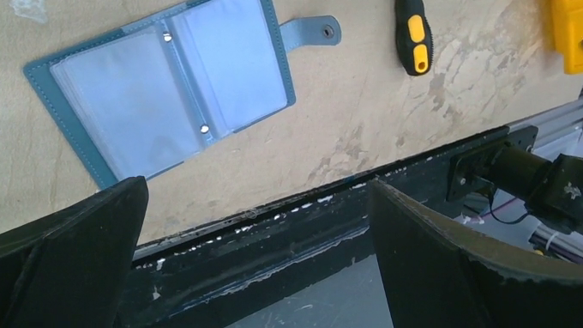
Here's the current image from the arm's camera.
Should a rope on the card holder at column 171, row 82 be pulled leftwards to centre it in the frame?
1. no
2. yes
1
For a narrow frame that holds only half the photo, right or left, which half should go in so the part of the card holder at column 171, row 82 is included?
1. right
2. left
2
